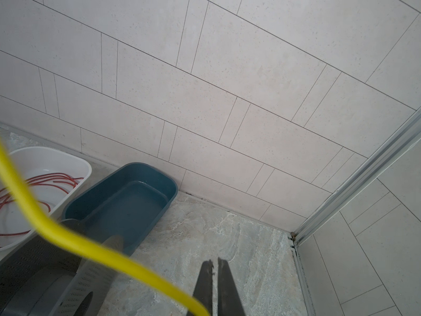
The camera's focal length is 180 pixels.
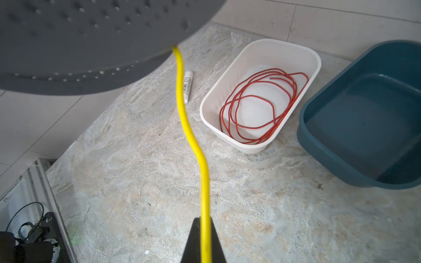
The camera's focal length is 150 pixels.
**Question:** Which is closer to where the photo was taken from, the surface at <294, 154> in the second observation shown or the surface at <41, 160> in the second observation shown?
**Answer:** surface at <294, 154> in the second observation shown

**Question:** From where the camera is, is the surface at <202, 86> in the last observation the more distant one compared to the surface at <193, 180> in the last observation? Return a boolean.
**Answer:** True

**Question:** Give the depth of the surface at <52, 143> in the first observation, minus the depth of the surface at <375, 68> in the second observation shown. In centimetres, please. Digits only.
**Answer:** 27.8

